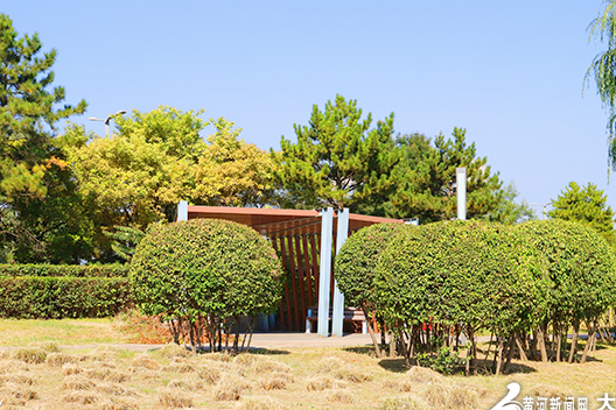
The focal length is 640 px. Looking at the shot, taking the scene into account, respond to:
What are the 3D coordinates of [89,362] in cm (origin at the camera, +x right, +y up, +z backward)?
(-286, -207, -826)

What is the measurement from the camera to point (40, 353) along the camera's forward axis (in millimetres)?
8468

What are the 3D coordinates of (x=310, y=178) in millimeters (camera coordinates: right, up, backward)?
(131, 1193, -29059)

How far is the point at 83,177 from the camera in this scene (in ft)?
85.2

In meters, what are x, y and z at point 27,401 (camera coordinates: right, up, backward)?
(-2.65, -1.86, -5.95)

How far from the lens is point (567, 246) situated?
30.4 feet

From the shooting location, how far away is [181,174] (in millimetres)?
27001

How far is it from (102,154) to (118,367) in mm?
20018

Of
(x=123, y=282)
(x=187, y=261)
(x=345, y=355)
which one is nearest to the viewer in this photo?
(x=187, y=261)

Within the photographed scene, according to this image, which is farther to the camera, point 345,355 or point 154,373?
point 345,355

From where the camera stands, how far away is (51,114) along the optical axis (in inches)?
848

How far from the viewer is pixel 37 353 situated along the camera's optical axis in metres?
8.44

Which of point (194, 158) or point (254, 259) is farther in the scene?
point (194, 158)

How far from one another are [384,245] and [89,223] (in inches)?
712

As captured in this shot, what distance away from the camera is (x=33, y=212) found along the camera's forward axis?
2325 centimetres

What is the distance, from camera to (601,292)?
375 inches

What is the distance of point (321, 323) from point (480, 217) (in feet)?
54.5

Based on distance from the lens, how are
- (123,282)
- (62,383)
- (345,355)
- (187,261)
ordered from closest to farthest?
(62,383) < (187,261) < (345,355) < (123,282)

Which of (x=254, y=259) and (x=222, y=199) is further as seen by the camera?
(x=222, y=199)

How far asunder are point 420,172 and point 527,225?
20.3m

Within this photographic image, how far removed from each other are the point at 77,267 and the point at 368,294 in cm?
1093

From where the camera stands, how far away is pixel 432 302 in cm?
769

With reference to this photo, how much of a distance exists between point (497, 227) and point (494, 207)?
2107 centimetres
